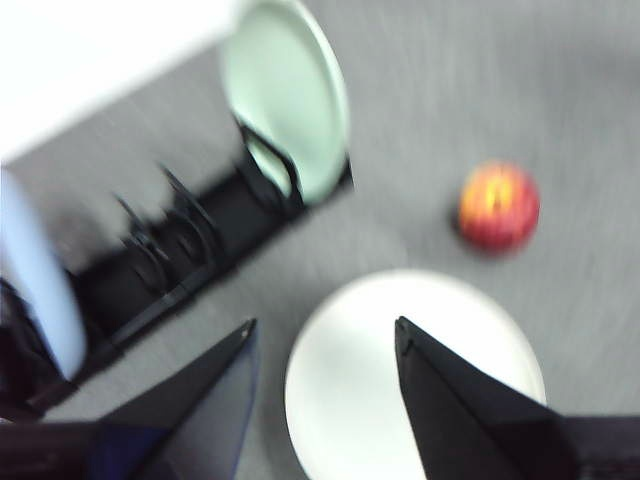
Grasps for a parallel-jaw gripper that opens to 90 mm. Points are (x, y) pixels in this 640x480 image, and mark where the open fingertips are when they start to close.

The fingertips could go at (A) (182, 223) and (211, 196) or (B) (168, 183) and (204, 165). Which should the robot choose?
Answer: A

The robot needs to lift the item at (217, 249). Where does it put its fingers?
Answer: [[180, 223], [215, 201]]

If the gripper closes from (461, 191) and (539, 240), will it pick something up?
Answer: Yes

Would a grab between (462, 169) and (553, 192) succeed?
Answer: No

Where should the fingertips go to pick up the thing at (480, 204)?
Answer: [[450, 205], [547, 225]]

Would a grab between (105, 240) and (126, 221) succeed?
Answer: No

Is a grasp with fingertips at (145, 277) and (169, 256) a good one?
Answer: Yes

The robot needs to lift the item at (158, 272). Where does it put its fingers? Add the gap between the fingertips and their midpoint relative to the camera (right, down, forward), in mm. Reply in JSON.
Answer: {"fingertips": [[139, 270], [167, 250]], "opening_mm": 35, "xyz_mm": [-187, 21, 491]}

